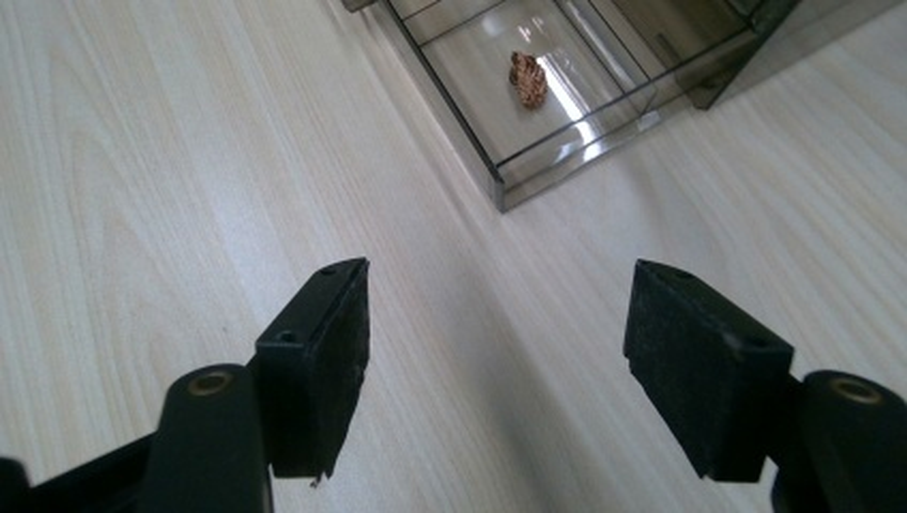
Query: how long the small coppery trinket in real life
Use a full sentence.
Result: Physically, the small coppery trinket is about 2.0 cm in length.
